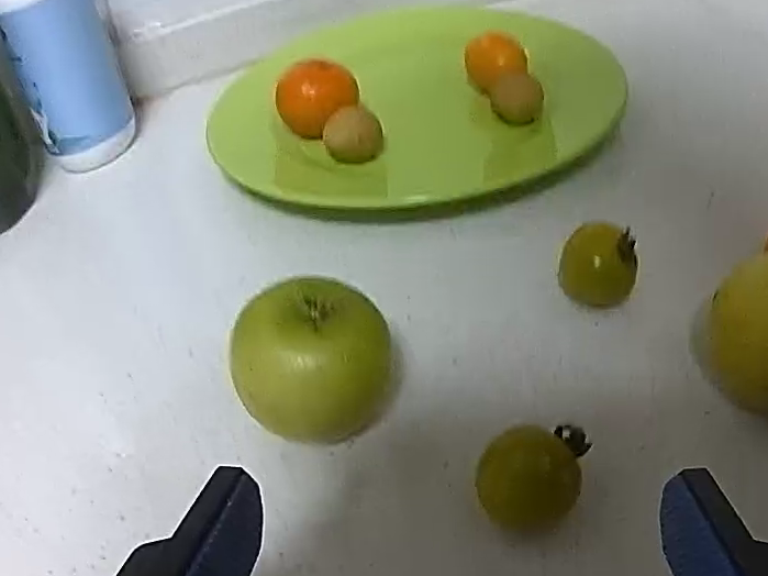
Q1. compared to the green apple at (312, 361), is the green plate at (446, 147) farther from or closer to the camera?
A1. Farther

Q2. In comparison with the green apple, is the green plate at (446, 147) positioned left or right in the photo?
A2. Right

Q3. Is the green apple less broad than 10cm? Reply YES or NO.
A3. YES

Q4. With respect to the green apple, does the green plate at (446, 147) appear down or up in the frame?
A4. Up

